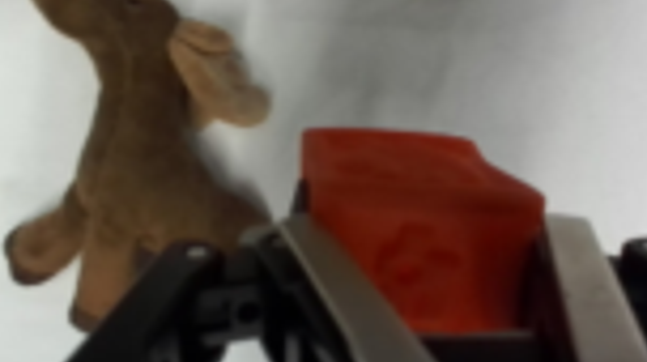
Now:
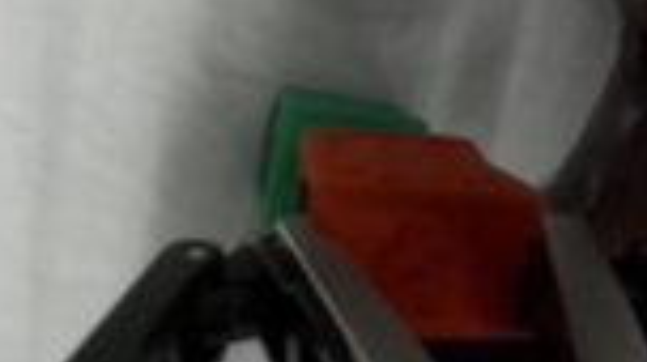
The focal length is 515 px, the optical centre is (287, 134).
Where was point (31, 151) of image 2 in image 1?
out of view
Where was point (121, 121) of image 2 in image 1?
out of view
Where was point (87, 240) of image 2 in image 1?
out of view
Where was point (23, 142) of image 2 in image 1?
out of view
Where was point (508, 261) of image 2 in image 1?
on the gripper
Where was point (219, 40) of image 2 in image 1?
out of view
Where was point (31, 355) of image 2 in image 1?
out of view
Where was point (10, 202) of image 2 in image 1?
out of view
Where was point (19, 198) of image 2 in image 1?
out of view
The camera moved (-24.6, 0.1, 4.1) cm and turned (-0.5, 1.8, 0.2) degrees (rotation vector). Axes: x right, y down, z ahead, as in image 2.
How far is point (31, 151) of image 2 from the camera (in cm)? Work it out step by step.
Match in image 1: out of view, so can't triangulate
Depth by eye ~ 23.3 cm
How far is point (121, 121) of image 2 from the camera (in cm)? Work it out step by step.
Match in image 1: out of view, so can't triangulate
Depth by eye ~ 23.2 cm
